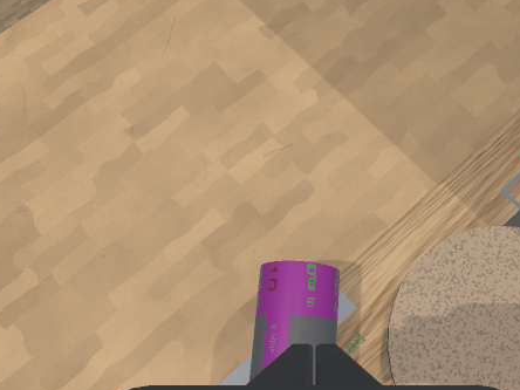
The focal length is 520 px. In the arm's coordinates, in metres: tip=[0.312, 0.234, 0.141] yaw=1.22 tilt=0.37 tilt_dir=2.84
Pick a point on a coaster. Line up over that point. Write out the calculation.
Coaster: at (519, 328)
Going straight down, the gripper lands at: (316, 362)
Offset right in the image ≈ 0.085 m
Offset up in the image ≈ 0.014 m
Image right, in the arm's axes = (cos(yaw), sin(yaw)) = (cos(1.22), sin(1.22)) = (0.344, 0.939)
Image up, in the arm's axes = (-sin(yaw), cos(yaw)) = (-0.939, 0.344)
Move = offset right · image right + offset up · image up = 0.085 · (0.344, 0.939) + 0.014 · (-0.939, 0.344) = (0.016, 0.085) m
Target = tip + move = (0.312, 0.234) + (0.016, 0.085) = (0.328, 0.319) m
Length of the move = √(0.016² + 0.085²) = 0.086 m
Lined up before the move (within 0.02 m)? 0.086 ≥ 0.02, so no
